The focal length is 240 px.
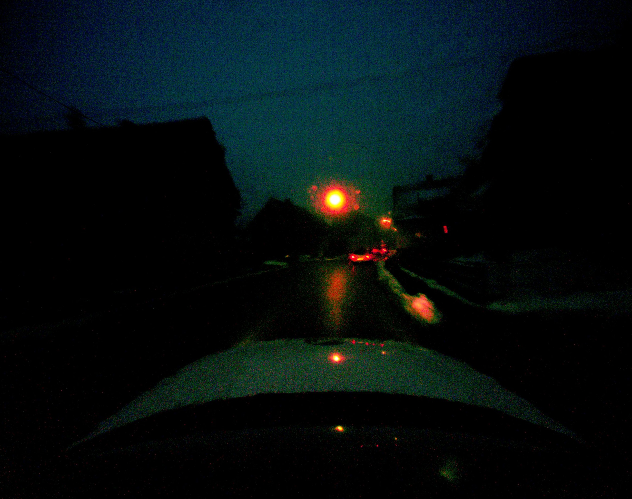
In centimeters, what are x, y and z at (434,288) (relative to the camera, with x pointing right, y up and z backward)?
(383, -135, -796)

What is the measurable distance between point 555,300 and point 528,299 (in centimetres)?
53

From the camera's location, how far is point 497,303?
16.9 ft

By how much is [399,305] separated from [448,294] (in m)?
2.07

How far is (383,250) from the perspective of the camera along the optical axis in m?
32.7

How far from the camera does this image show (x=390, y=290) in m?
7.94

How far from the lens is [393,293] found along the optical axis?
7.26 m

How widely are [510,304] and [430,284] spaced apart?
362 cm

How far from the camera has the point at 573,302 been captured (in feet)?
15.9

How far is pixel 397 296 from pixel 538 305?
298cm

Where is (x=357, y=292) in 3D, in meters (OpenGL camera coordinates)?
(1.31, -1.54, -8.28)

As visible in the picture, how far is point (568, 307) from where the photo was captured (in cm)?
478

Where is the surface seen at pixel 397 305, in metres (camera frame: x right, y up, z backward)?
(2.00, -1.47, -6.12)

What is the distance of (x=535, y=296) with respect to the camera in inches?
197

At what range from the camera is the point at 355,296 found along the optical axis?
24.8ft

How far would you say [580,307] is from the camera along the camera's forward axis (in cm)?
476
